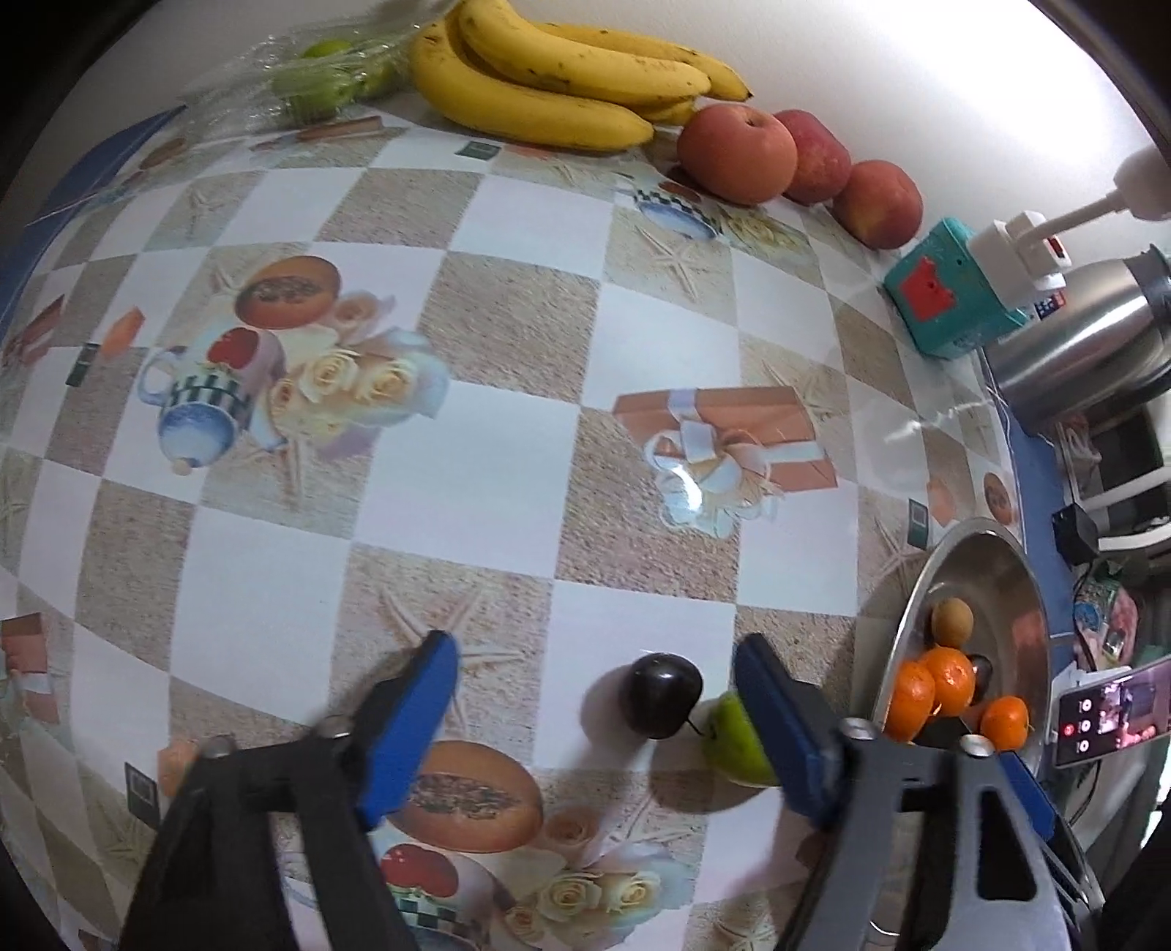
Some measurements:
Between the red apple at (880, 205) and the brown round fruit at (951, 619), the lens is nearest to the brown round fruit.
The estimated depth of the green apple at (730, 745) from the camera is 4.6 in.
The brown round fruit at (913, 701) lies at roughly 5.2 in from the camera.
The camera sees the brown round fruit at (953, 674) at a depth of 5.7 in.
